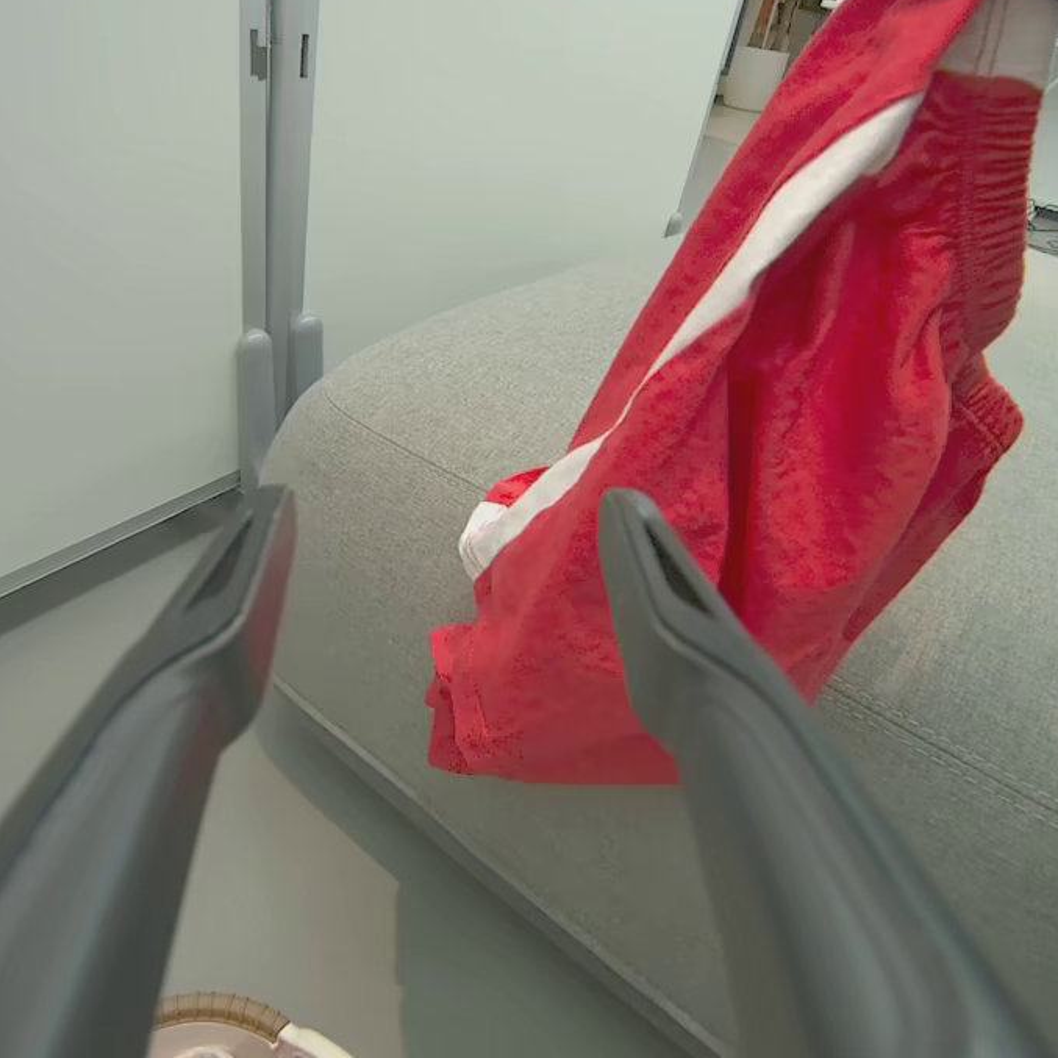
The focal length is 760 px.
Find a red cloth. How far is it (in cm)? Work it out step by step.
Position in the image: (802, 414)
Endpoints: (640, 310), (949, 530)
Apparent size = √((949 − 640)² + (530 − 310)²) = 379 px
Physical size ≈ 12.5 cm
Distance = focal length × physical size / apparent size = 760 × 12.5 / 379 = 25.1 cm
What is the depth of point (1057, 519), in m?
0.39
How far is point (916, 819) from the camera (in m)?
0.29
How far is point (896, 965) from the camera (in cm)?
5.3
